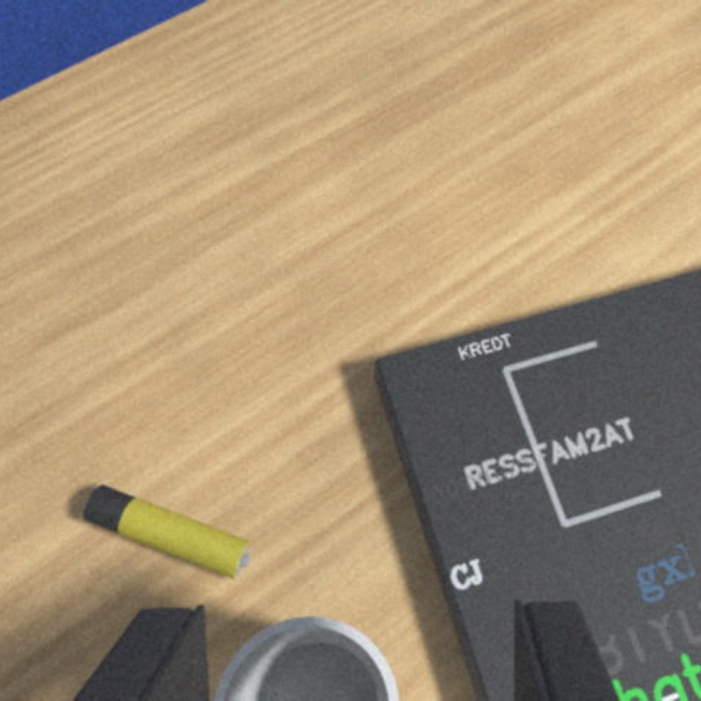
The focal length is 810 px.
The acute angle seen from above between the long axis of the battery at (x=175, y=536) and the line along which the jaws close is 21°.
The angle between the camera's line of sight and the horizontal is 68°.
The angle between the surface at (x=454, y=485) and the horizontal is 0°.
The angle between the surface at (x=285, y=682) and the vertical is 90°.
